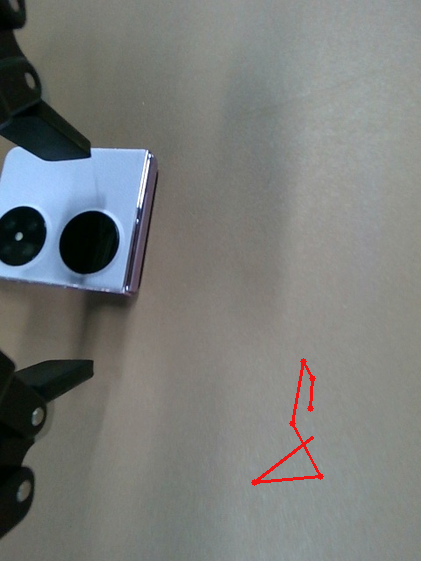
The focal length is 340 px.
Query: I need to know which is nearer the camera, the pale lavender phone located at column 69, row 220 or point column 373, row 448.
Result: point column 373, row 448
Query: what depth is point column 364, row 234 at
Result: 0.157 meters
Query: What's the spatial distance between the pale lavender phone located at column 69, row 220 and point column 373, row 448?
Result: 0.173 meters
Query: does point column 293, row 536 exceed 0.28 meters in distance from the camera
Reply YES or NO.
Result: NO
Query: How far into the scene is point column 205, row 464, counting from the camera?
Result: 0.153 meters
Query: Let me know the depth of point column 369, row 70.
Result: 0.169 meters
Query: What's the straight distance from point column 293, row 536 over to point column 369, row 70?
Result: 0.221 meters
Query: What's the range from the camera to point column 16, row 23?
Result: 0.098 meters
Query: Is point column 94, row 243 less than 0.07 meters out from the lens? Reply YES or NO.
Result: NO
